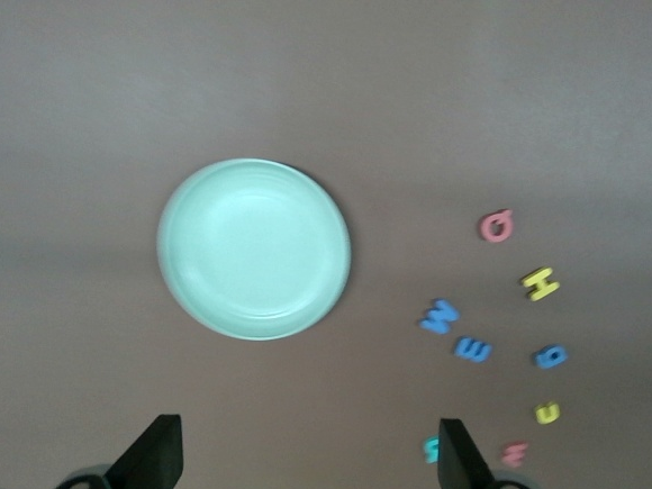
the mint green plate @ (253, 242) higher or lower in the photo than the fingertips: higher
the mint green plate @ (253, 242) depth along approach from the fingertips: 0.32 m
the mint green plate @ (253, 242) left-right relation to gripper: left
